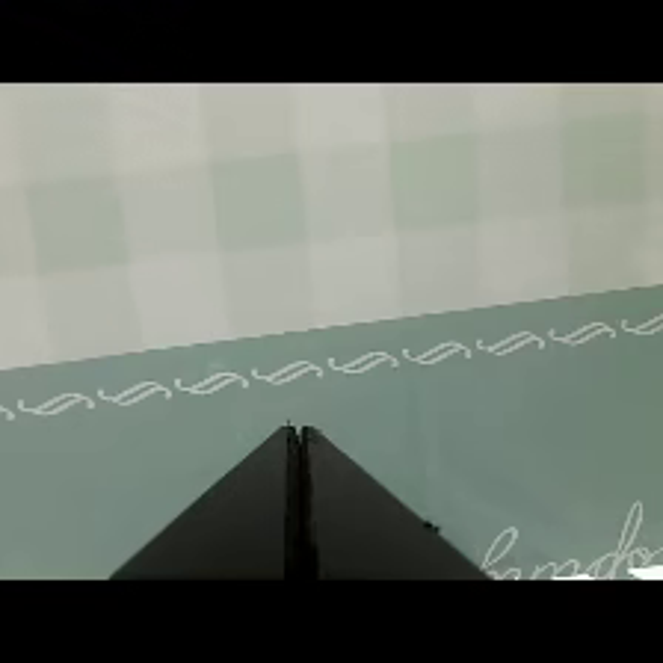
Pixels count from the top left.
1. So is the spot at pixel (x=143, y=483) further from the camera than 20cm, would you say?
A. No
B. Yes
B
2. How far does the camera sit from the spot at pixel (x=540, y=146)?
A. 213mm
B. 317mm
B
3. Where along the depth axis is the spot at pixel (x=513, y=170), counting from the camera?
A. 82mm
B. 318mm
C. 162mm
B
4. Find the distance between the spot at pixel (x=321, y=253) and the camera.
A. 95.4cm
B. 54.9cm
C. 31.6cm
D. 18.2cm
C
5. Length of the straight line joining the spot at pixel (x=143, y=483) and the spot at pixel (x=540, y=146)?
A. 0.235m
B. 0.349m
A
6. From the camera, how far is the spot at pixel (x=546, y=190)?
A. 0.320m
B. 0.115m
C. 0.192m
A
